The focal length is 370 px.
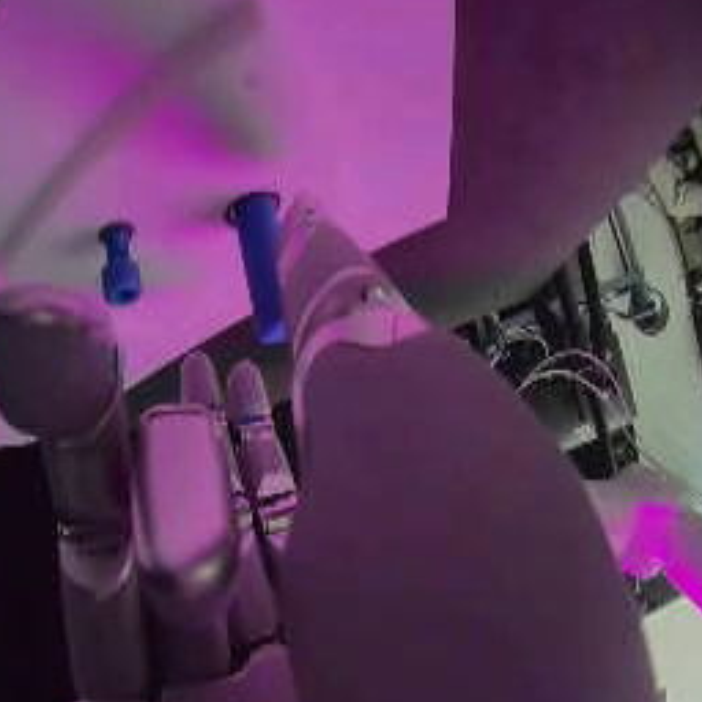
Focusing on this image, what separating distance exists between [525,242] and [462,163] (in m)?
0.189

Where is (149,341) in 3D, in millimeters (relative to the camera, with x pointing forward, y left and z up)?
(205, 121, 8)

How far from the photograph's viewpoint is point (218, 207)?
0.426ft

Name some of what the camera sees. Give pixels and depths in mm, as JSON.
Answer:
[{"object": "peg", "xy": [261, 261], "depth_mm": 124}]

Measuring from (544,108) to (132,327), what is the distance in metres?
0.227

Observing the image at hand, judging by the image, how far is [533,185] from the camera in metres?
0.230

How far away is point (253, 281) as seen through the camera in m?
0.124

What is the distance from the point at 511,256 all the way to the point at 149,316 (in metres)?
0.328

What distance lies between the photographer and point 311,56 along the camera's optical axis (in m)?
0.093

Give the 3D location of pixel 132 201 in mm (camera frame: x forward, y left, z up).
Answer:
(105, 69, 40)

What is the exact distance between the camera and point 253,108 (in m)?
0.099

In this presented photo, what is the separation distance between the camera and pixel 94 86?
7.0cm

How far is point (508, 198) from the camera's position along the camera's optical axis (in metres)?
0.238

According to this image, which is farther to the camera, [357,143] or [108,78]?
[357,143]

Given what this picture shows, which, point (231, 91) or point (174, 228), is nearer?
point (231, 91)

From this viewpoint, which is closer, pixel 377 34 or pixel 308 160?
pixel 377 34

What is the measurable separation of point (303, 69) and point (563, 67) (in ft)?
0.384

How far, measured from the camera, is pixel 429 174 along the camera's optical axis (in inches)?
6.81
